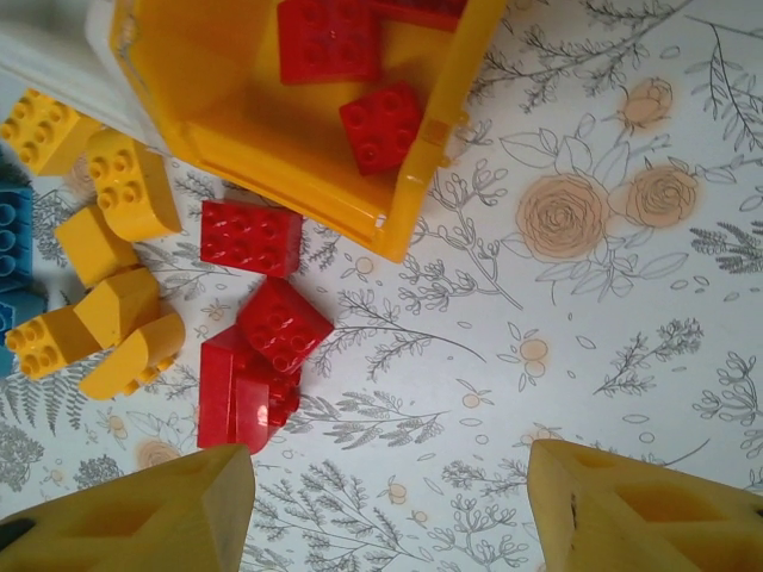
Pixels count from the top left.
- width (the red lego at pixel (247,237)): 1.3 in
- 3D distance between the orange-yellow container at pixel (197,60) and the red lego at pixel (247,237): 3.2 in
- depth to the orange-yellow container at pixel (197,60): 7.5 in
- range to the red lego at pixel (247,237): 9.1 in
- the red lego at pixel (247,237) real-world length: 2.0 in
